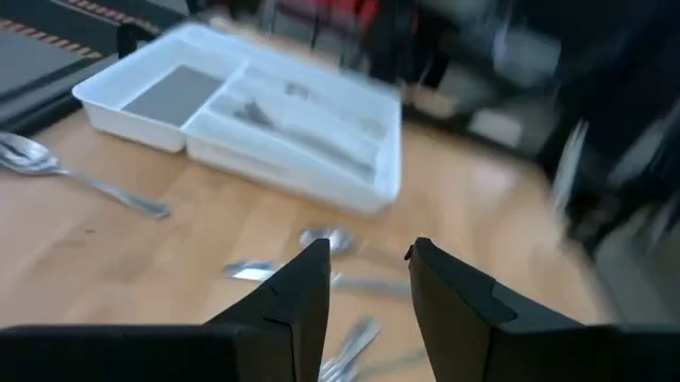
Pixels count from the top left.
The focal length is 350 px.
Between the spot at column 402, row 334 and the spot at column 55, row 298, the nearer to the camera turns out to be the spot at column 55, row 298.
